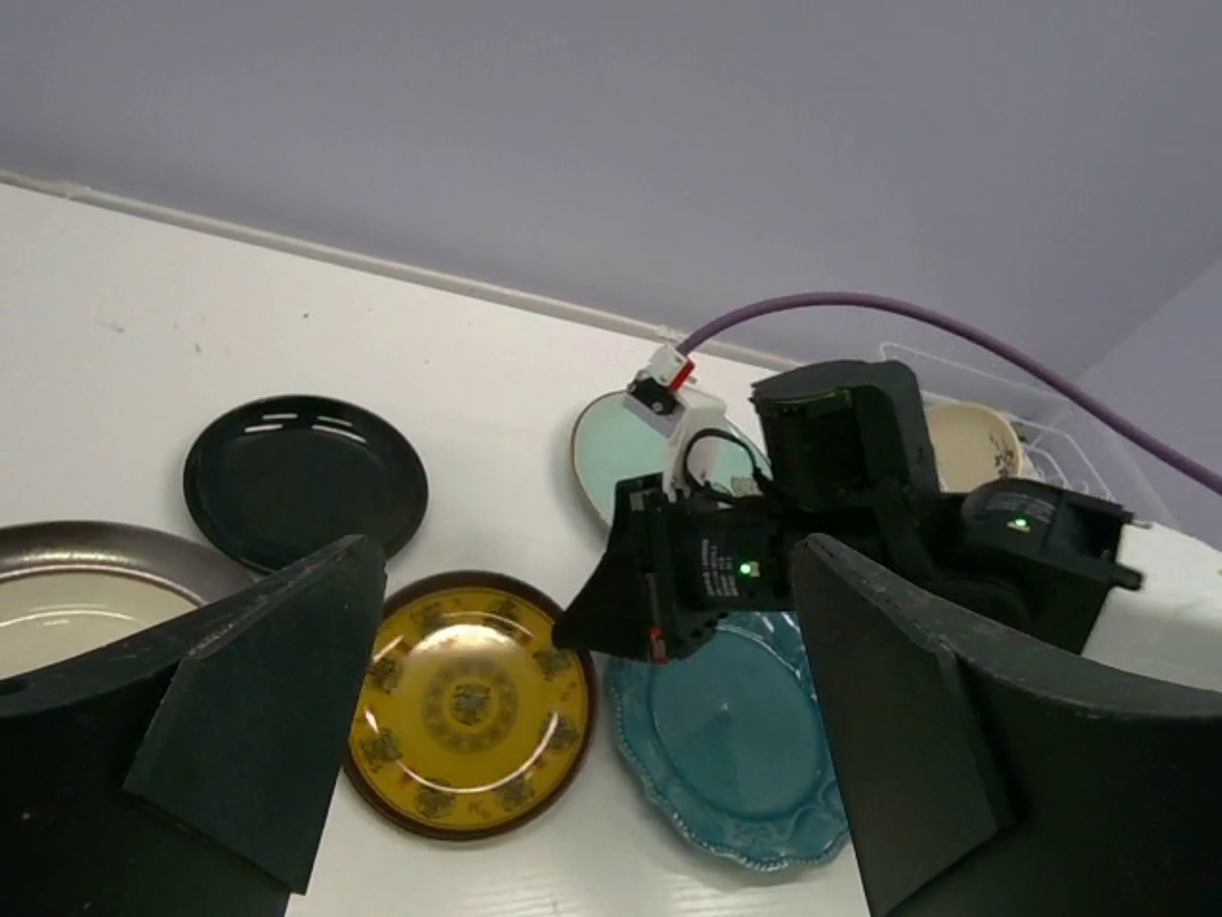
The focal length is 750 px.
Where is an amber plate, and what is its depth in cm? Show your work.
Position in the image: (472, 725)
Edges: (440, 838), (515, 579)
Apparent size = √((515 − 440)² + (838 − 579)²) = 270 px
Real size ≈ 15.5 cm
Distance from the camera = focal length × real size ÷ apparent size = 750 × 15.5 ÷ 270 = 43.1 cm
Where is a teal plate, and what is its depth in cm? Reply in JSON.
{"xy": [718, 730], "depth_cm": 49.7}
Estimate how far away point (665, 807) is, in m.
0.433
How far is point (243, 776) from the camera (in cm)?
9.5
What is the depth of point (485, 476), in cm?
56.3
